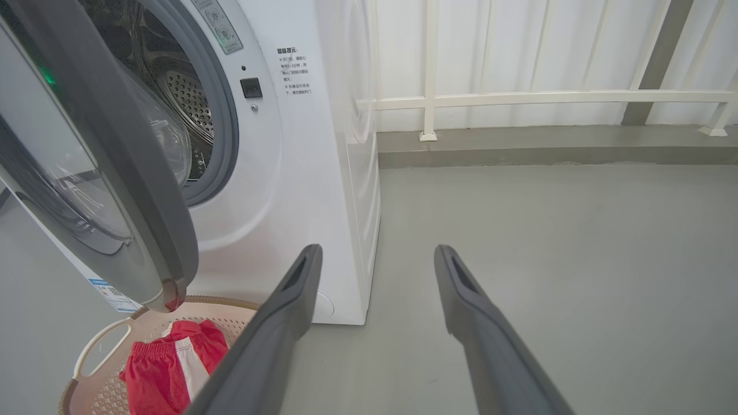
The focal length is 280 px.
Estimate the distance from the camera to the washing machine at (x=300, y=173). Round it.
roughly 0.37 metres
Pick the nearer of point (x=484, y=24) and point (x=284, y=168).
point (x=284, y=168)
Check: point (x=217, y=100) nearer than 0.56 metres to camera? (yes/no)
yes
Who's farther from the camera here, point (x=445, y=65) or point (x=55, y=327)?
point (x=445, y=65)
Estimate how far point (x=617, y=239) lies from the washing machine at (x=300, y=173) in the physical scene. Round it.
roughly 0.83 metres
